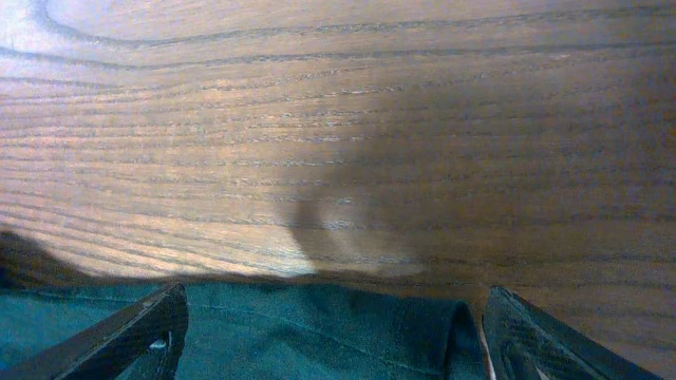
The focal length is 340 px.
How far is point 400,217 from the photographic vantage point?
0.382ft

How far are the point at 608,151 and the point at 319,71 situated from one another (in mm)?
97

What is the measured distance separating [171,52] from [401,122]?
115mm

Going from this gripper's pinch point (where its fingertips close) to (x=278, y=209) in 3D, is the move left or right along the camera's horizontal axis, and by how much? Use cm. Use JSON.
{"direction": "left", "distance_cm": 2.2}

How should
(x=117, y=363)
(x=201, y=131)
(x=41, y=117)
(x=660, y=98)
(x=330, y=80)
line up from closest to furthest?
(x=117, y=363), (x=660, y=98), (x=330, y=80), (x=201, y=131), (x=41, y=117)

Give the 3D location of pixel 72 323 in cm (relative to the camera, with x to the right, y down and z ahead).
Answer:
(-12.3, 6.3, 15.9)

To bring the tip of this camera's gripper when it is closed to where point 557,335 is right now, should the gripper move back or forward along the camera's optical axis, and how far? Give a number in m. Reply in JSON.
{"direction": "back", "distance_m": 0.027}

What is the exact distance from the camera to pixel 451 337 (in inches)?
4.09

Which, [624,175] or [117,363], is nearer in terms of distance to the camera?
[117,363]

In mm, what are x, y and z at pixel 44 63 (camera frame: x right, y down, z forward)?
(-165, -71, 194)

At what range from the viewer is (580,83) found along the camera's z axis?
0.100 meters

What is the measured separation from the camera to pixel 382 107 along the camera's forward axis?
121mm

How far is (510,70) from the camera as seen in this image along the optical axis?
0.351 feet

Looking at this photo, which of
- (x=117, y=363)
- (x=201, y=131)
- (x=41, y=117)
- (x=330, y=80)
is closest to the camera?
(x=117, y=363)

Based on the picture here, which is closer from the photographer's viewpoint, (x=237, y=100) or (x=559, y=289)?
(x=559, y=289)

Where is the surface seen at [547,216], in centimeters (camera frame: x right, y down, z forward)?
(6.3, 0.9, 10.1)

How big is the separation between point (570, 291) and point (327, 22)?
0.122m

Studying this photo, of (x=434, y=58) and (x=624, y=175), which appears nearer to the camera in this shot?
(x=624, y=175)

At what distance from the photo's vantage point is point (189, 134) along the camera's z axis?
15.2cm

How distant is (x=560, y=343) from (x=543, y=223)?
4.5 centimetres

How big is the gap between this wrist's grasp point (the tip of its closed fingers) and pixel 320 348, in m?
0.031

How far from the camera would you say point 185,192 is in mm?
151

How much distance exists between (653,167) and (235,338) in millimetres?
147

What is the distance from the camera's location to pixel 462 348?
104mm

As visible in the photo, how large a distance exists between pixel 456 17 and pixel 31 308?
0.740ft

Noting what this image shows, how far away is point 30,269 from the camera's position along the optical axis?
187mm

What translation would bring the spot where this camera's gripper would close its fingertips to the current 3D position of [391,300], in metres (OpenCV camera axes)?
(0.019, 0.002, 0.019)
